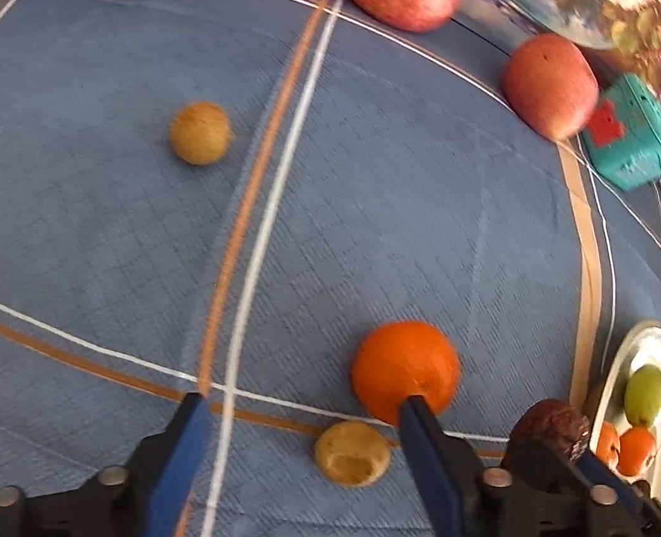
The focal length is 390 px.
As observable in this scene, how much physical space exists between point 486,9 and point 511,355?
0.273 meters

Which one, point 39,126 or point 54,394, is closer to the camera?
point 54,394

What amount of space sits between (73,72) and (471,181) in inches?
8.20

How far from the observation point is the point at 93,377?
10.9cm

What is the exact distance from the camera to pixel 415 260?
0.167 meters

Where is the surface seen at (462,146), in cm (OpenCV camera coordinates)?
(7.4, -6.9, 20.0)

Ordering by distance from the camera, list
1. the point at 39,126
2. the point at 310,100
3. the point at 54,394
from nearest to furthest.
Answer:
1. the point at 54,394
2. the point at 39,126
3. the point at 310,100

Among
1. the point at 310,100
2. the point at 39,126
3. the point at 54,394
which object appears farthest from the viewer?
the point at 310,100

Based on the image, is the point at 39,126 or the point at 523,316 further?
the point at 523,316

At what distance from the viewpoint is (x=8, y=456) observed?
8.7 cm

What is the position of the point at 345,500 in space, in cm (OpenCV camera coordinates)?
(0.7, 8.9, 12.9)

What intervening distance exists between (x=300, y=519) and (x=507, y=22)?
14.57 inches

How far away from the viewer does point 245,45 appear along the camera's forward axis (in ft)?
0.560

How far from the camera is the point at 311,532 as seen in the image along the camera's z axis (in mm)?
120

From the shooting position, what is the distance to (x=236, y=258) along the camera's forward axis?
14.1 centimetres

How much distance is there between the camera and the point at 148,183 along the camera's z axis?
13.6 cm

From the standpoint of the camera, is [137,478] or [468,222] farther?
[468,222]

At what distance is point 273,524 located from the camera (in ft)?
0.383

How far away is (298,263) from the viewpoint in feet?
0.488

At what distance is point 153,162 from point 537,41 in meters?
0.258

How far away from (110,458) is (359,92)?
197 millimetres

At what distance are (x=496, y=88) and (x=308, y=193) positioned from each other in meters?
0.189

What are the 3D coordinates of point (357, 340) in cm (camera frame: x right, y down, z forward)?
(1.1, 2.8, 14.9)
